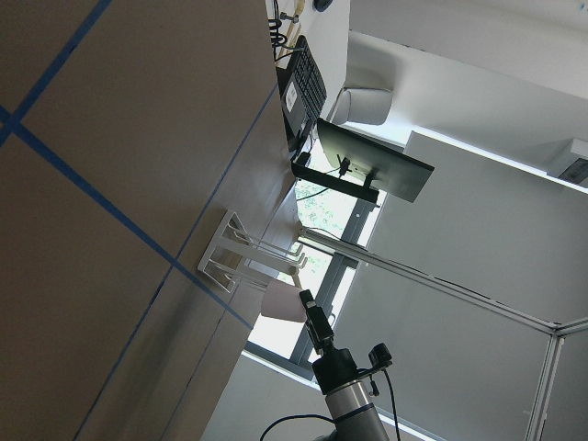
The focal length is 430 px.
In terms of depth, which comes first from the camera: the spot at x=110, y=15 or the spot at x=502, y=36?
The spot at x=110, y=15
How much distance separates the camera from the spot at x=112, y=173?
47.8 centimeters
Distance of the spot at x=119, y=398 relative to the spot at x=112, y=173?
41.8 centimeters
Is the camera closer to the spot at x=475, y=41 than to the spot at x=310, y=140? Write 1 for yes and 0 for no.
0
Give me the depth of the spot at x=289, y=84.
100.6 centimeters
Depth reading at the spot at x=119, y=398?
70.0 centimeters
